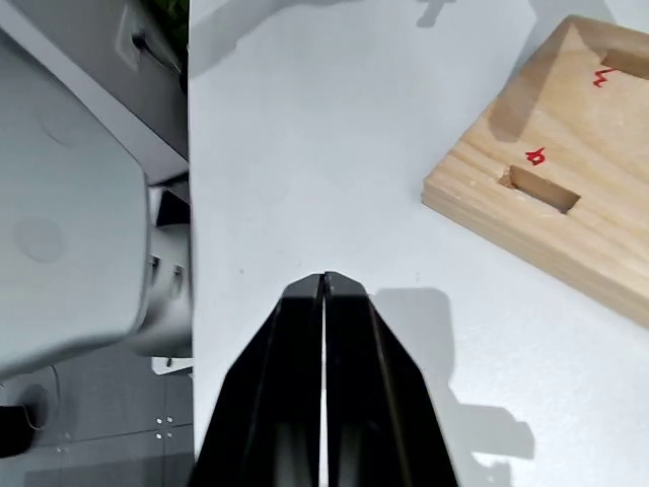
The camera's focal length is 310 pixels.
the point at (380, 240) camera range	0.20 metres
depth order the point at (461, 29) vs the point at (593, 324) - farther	the point at (461, 29)
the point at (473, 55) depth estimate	0.23 metres
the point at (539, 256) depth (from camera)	0.16 metres
